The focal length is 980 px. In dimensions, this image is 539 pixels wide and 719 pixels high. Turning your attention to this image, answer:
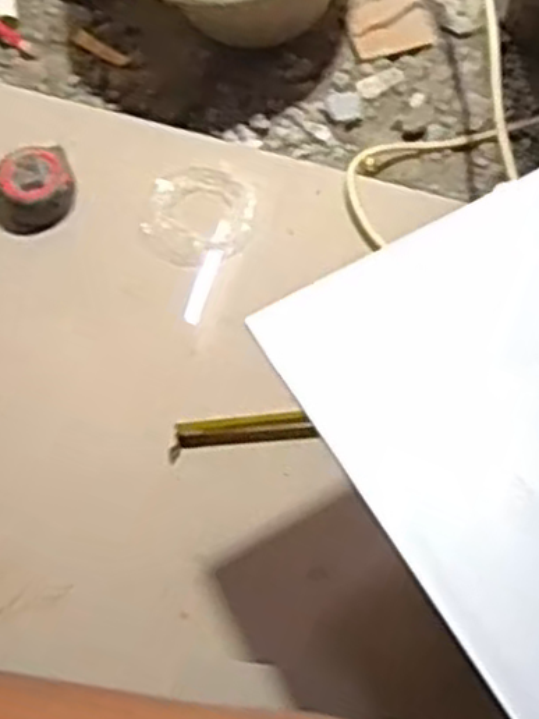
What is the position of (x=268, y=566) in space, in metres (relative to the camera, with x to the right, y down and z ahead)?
(-0.001, 0.145, 0.688)

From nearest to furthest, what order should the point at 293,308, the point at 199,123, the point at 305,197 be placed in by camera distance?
1. the point at 293,308
2. the point at 305,197
3. the point at 199,123

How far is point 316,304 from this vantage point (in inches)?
21.75

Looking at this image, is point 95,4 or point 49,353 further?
point 95,4

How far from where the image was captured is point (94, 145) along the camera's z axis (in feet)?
2.78

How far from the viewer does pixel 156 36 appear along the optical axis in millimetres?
969

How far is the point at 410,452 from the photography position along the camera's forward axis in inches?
20.01

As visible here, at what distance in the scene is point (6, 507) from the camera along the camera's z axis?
2.370 ft

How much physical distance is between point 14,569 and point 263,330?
286mm

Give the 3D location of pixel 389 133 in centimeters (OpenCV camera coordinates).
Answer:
(11.0, -20.7, 89.7)

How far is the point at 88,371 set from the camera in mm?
766

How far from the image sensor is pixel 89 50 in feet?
3.14

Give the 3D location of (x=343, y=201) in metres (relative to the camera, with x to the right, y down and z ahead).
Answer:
(0.061, -0.129, 0.804)

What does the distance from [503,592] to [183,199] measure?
1.524ft

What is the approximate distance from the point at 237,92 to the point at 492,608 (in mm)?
620

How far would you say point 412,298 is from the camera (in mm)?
555

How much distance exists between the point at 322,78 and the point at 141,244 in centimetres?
26.5

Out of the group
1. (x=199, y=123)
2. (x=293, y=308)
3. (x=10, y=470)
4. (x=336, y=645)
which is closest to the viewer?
(x=293, y=308)

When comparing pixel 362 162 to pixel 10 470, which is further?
pixel 362 162

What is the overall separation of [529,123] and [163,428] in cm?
42.6

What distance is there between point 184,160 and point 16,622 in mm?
390

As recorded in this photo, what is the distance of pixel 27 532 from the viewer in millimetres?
715

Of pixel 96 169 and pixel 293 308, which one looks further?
pixel 96 169
